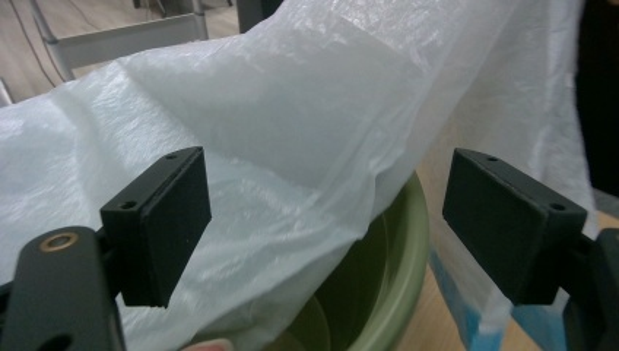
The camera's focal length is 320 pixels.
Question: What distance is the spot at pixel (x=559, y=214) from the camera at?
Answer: About 0.07 m from the camera.

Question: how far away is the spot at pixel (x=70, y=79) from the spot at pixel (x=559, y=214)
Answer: approx 1.93 m

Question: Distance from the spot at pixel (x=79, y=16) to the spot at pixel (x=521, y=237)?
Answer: About 3.79 m, straight-line.

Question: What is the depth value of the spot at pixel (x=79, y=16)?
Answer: 2.85 m.

